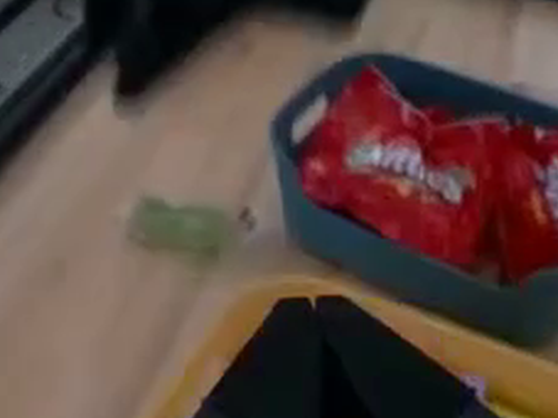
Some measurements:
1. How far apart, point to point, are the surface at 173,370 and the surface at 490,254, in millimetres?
137 millimeters
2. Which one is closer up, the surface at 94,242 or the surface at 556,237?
the surface at 556,237
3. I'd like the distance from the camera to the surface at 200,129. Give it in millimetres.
452 millimeters
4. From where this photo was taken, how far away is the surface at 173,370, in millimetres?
328 millimeters
